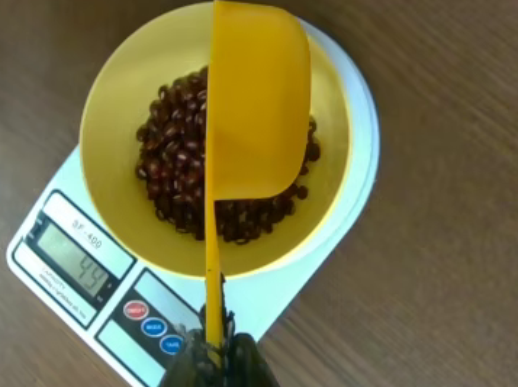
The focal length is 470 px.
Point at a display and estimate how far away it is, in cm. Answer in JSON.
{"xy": [74, 261], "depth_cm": 28.1}
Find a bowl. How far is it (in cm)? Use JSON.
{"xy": [164, 51], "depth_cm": 22.8}
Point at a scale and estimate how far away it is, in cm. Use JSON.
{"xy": [125, 305], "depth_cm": 27.1}
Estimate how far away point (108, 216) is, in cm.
21.2
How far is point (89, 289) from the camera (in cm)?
27.8
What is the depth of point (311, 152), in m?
0.22
